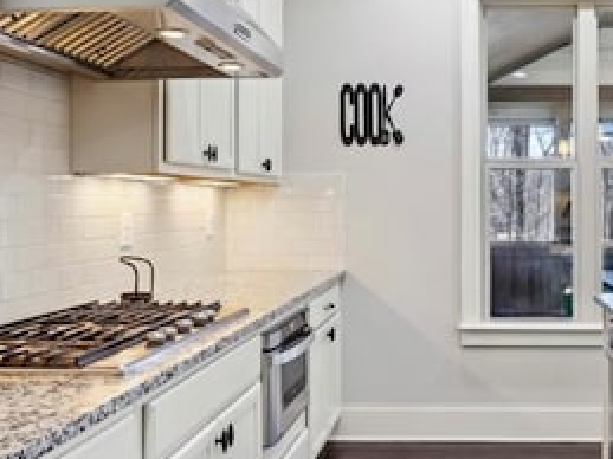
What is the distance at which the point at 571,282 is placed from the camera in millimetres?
4158

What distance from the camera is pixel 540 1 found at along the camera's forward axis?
4.05 metres

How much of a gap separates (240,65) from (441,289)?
6.80 feet

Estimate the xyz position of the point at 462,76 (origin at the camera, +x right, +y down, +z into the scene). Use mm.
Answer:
(839, -819, 4048)

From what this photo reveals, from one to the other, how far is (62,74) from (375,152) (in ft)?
6.20

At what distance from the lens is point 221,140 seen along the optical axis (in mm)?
3221

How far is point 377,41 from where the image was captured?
13.6 feet

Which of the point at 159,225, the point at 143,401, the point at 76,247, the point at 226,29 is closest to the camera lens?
the point at 143,401

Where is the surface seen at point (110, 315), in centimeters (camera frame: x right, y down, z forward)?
(-56, 25, 246)

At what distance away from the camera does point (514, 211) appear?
4.23 meters

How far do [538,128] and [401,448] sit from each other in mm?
1872

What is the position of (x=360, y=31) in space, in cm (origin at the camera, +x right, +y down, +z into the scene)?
(30, -107, 415)

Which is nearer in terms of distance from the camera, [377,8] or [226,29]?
[226,29]

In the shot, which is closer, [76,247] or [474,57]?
[76,247]

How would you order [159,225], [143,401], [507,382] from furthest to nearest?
[507,382]
[159,225]
[143,401]

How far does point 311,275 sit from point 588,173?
1.61m

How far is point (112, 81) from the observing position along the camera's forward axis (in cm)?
268

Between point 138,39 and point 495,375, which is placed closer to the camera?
point 138,39

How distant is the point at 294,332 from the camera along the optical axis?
3062mm

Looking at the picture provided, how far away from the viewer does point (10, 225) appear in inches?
95.8

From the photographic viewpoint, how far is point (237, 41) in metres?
2.16

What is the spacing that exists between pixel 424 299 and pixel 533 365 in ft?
2.26

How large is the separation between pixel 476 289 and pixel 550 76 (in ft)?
4.15
